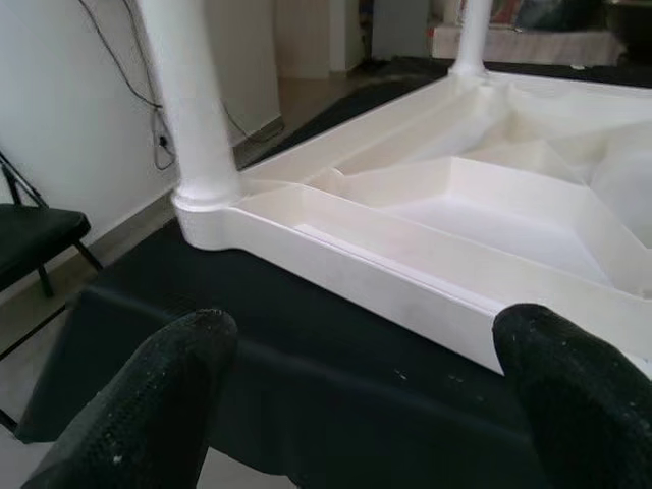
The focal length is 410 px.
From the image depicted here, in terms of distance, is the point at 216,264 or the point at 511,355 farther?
the point at 216,264

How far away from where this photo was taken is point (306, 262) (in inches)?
10.14

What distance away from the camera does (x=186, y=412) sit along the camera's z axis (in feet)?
0.245

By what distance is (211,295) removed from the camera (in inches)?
10.22

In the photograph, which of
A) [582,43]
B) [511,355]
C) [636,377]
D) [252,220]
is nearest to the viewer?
[636,377]

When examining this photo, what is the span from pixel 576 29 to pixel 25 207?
58.69 inches

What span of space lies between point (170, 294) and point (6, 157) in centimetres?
125.4

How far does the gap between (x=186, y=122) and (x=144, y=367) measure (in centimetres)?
21.7

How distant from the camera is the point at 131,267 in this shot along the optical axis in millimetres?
285

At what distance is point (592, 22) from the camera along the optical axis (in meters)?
1.059

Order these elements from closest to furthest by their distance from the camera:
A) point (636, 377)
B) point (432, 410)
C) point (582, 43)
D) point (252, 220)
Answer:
point (636, 377) < point (432, 410) < point (252, 220) < point (582, 43)

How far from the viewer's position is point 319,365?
0.212 metres

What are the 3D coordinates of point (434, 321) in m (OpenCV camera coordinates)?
(0.057, 0.041, 0.217)

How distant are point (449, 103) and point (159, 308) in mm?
407

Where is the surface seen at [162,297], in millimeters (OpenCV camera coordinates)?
(-103, 34, 260)

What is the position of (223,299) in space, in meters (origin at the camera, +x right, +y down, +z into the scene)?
(-0.063, 0.034, 0.256)

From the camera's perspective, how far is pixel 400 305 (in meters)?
0.226

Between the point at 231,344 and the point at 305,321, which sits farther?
the point at 305,321

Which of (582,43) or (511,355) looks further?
(582,43)

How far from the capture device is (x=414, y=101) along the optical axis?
18.10 inches

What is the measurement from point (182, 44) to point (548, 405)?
0.245 metres

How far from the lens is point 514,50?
1.132 metres

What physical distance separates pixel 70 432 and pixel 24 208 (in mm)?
1225
